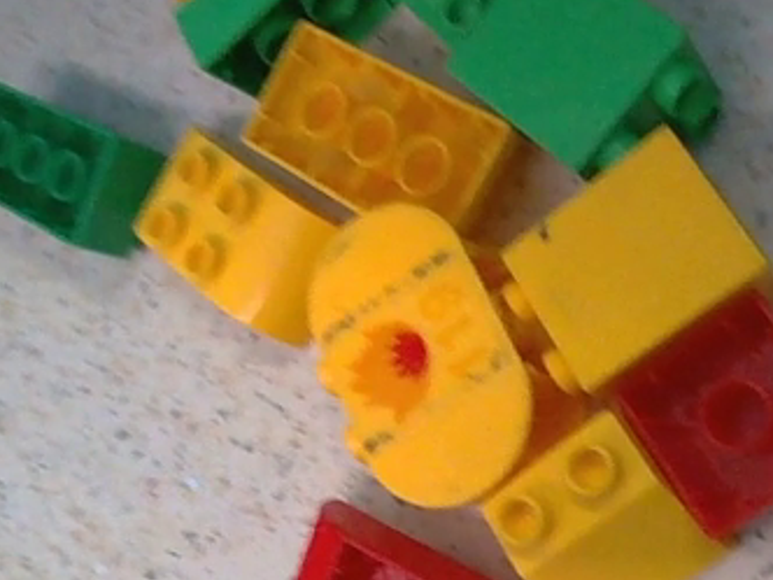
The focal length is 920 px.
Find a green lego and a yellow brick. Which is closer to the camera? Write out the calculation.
Green lego: at (80, 180), depth ≈ 24.1 cm
Yellow brick: at (364, 129), depth ≈ 20.4 cm
Compare the depths: 20.4 < 24.1
Closer: yellow brick
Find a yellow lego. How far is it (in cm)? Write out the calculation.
Position in the image: (224, 227)
Opposite edges: (208, 294), (280, 191)
Size in the image = √((280 − 208)² + (294 − 191)²) = 126 px
Actual size ≈ 3.1 cm
Distance from the camera = focal length × actual size / size in the image = 920 × 3.1 / 126 = 22.6 cm
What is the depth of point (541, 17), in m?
0.173
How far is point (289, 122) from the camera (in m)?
0.214
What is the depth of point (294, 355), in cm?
23.1
